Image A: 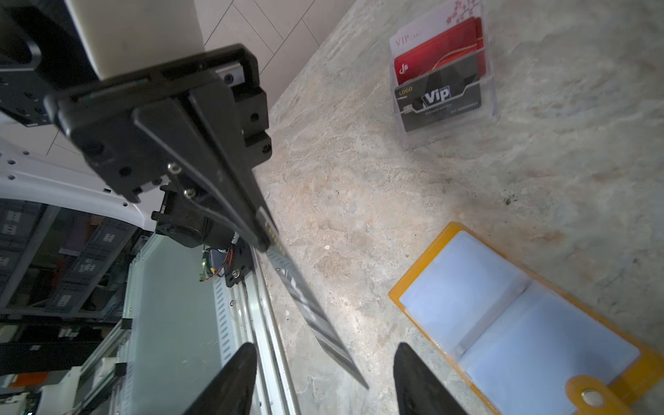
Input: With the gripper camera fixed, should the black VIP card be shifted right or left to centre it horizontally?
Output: Left
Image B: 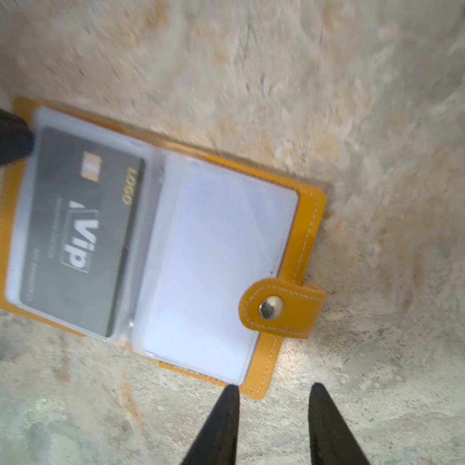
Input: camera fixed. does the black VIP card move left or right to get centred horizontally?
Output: Right
